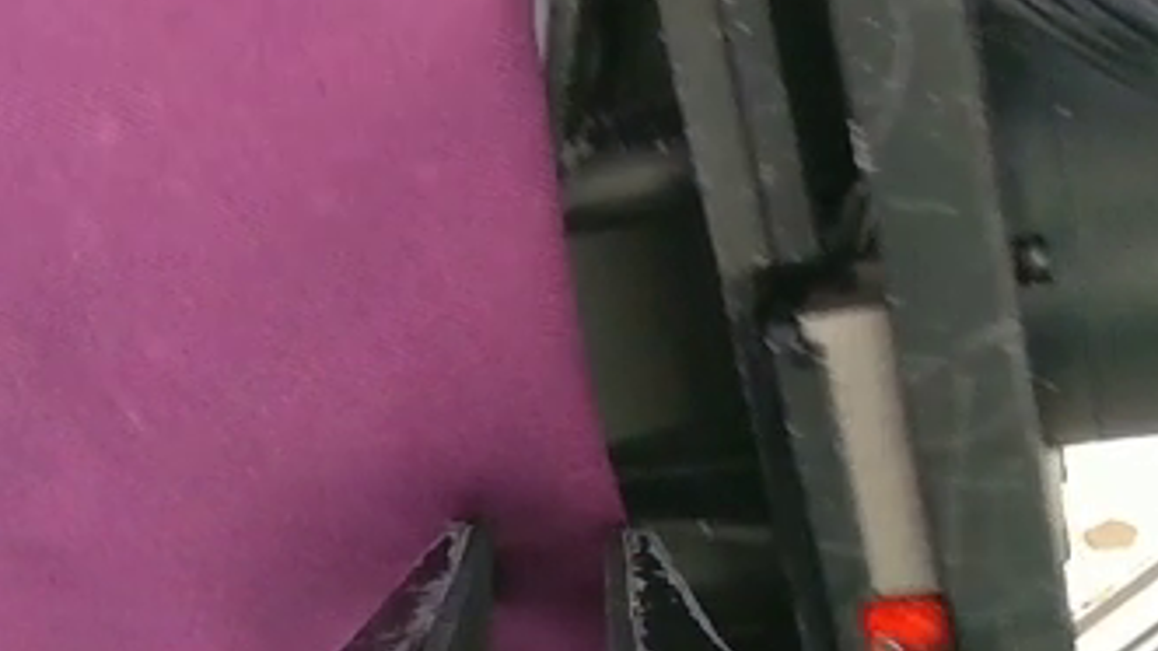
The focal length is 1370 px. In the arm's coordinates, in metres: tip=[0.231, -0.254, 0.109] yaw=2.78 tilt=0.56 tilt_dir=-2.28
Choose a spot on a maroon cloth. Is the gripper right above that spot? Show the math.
Maroon cloth: pixel (26, 288)
Going straight down, the gripper lands at: (549, 537)
Gap right in the picture ≈ -0.053 m
Gap up in the picture ≈ 0.027 m
Picture right, in the arm's axes = (cos(yaw), sin(yaw)) = (cos(2.78), sin(2.78)) = (-0.935, 0.354)
Picture up, in the arm's axes = (-sin(yaw), cos(yaw)) = (-0.354, -0.935)
Move = gap right * picture right + gap up * picture up = -0.053 * (-0.935, 0.354) + 0.027 * (-0.354, -0.935) = (0.040, -0.044) m
New position = tip + move = (0.231, -0.254) + (0.040, -0.044) = (0.271, -0.298) m
Length of the move = sqrt(0.040^2 + (-0.044)^2) = 0.059 m
Lined up (within 0.02 m)? 0.059 >= 0.02, so no
